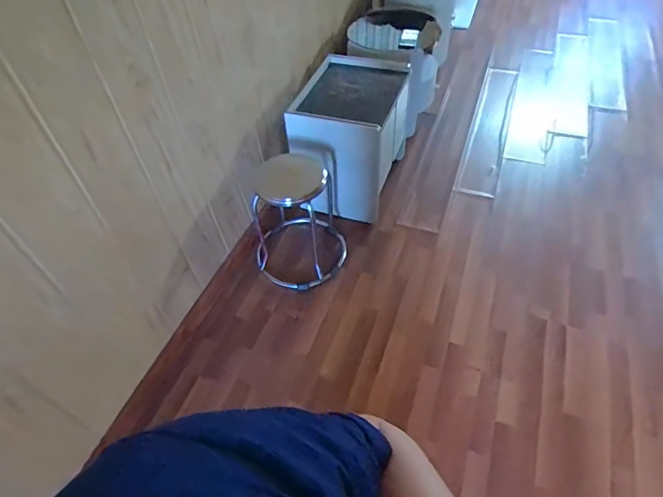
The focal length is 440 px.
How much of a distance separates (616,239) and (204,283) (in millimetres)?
1667

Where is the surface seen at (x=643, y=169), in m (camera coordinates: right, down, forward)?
(1.449, -0.366, 2.067)

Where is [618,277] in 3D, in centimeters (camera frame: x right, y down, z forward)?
(107.5, 10.9, 166.7)

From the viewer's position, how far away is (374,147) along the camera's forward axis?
5.545ft

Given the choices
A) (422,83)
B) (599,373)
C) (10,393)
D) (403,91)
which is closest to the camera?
(10,393)

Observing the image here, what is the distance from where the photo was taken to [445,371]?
1484 millimetres

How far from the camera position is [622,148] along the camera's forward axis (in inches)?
84.29

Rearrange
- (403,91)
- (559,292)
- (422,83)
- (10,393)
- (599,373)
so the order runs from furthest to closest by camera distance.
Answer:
(422,83), (403,91), (559,292), (599,373), (10,393)

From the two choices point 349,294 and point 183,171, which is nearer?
point 183,171

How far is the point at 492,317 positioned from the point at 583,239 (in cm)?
56.3

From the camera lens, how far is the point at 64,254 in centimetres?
114.6

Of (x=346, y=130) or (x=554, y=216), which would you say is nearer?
(x=346, y=130)

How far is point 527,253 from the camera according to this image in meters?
1.765

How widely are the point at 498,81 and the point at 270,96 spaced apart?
61.18 inches

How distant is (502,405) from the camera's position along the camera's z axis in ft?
4.569

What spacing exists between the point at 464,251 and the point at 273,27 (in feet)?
3.625

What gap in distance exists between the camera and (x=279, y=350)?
157.5 cm

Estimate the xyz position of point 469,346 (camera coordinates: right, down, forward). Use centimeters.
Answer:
(47.8, 34.0, 153.4)

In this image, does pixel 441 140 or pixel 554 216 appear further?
pixel 441 140

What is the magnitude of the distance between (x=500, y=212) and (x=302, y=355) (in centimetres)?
104.4

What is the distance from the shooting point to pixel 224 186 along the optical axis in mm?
1644

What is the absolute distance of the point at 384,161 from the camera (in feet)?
5.870

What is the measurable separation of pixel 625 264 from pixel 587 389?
0.584m
